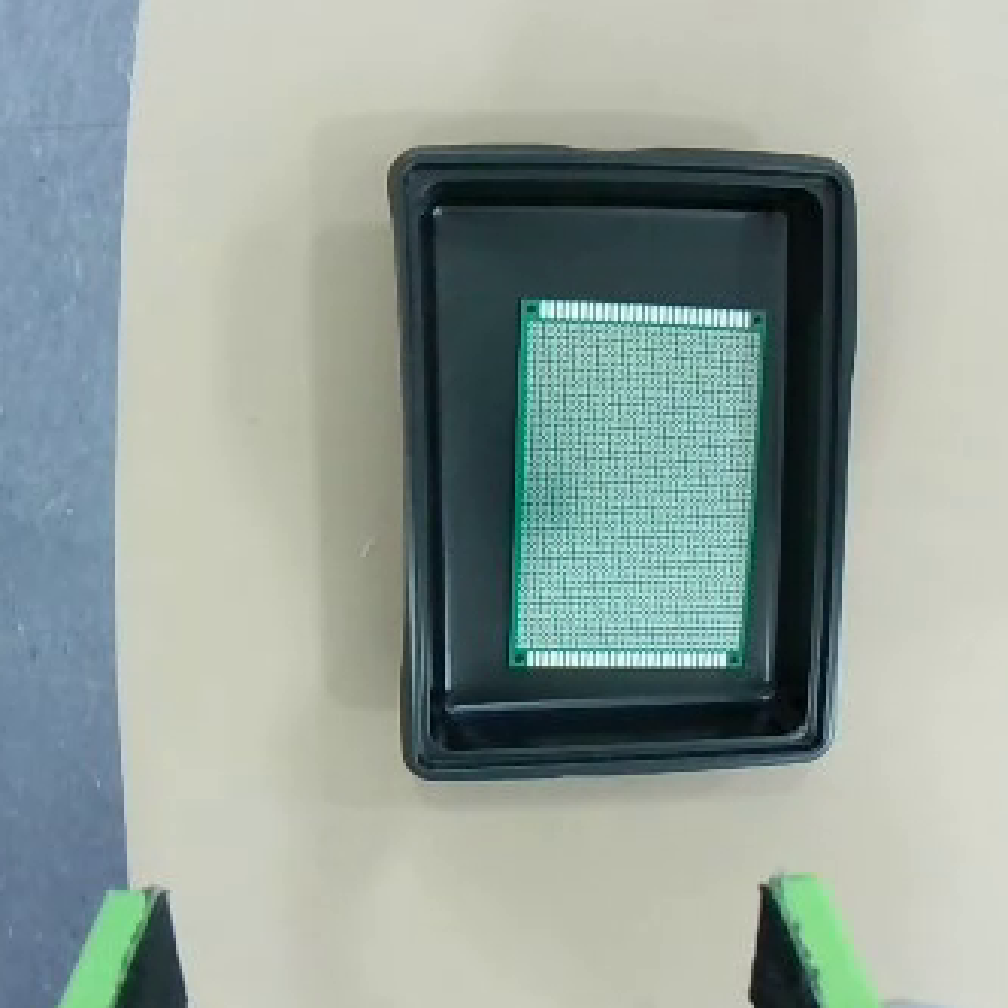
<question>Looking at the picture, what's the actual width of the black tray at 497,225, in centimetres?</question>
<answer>Maybe 13.2 centimetres.</answer>
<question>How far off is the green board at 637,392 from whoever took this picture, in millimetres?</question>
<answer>The depth is 342 millimetres.</answer>
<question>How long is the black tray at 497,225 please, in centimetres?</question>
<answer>I'd put the black tray at 497,225 at 18.8 centimetres.</answer>
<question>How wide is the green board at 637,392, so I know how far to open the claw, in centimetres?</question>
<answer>Best guess: 8.0 centimetres.</answer>
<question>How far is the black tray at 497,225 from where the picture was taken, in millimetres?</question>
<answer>It's roughly 327 millimetres from the lens.</answer>
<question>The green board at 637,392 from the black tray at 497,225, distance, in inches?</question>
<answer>About 2.7 inches apart.</answer>
